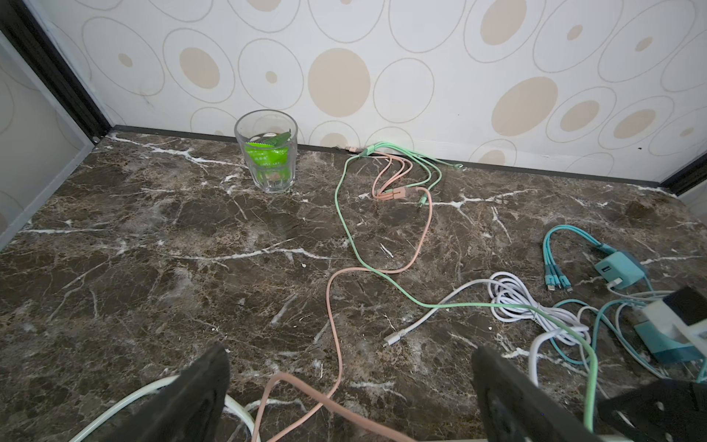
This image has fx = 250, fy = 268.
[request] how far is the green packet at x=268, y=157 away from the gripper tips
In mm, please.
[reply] 297 millimetres.
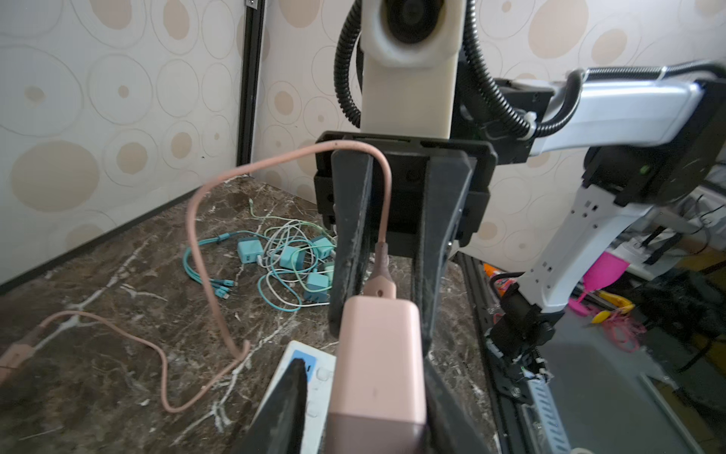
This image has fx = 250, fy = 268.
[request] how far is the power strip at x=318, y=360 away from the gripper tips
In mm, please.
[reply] 297 millimetres.
